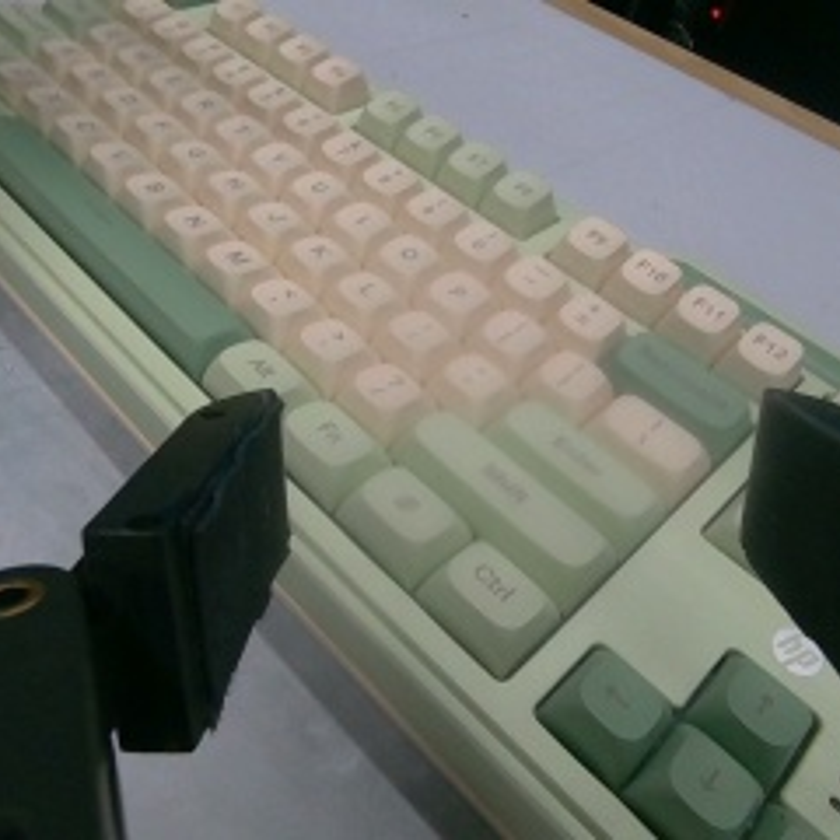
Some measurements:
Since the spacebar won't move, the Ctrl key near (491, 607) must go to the left in the image to meet it.
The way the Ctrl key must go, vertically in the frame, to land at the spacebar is up.
